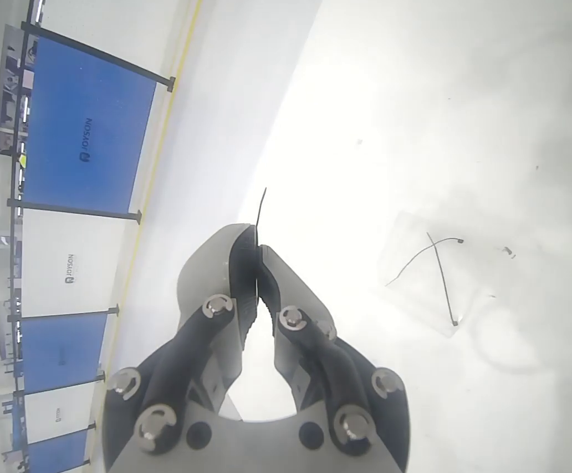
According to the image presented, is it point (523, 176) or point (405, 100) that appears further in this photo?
point (405, 100)

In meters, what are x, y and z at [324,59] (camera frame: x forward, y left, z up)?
(0.414, -0.058, 0.268)

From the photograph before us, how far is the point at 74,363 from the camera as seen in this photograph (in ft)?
10.880

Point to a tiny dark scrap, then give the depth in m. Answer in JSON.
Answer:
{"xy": [509, 252], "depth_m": 0.251}

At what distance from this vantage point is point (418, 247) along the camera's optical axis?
30.6 cm

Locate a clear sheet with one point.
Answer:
[465,280]

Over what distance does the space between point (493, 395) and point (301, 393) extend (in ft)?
0.890

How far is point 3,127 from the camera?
280.9cm

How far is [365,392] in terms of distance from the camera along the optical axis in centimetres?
7.1

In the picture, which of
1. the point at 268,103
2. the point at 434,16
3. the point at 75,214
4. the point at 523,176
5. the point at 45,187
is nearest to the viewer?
the point at 523,176

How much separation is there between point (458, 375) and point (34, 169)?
3138 millimetres

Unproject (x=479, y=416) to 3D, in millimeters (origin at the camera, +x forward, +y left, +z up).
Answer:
(250, -187, -172)

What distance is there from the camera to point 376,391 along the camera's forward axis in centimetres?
7.2

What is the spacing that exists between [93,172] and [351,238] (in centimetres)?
295.1

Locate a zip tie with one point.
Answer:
(261, 208)

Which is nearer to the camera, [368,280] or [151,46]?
[368,280]

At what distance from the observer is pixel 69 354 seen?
10.496ft

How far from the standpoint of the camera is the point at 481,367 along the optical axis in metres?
0.254

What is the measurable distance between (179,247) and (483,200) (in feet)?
7.353

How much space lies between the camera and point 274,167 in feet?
1.552
